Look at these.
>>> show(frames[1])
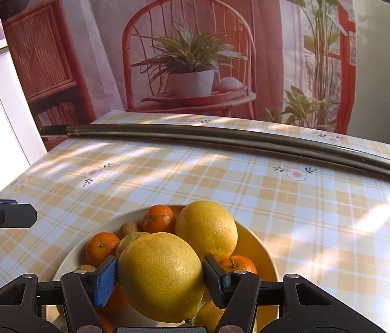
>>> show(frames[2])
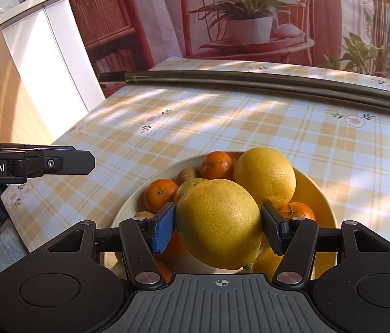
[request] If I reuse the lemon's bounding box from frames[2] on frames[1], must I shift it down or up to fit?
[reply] down
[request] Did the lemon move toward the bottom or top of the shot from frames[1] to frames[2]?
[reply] top
